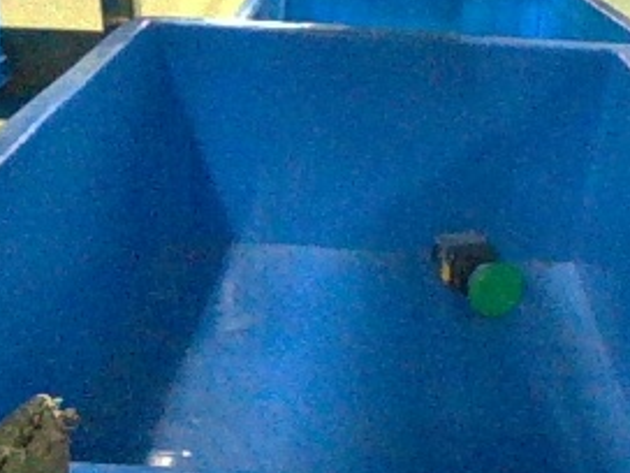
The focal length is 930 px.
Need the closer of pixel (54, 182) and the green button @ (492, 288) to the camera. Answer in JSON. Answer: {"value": "pixel (54, 182)"}
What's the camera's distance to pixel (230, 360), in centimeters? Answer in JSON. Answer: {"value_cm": 58.8}
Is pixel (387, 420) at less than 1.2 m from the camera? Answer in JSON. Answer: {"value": true}
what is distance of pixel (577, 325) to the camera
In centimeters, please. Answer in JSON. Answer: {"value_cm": 61.8}
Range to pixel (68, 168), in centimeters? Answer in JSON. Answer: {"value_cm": 48.8}
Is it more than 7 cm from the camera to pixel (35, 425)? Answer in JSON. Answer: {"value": true}
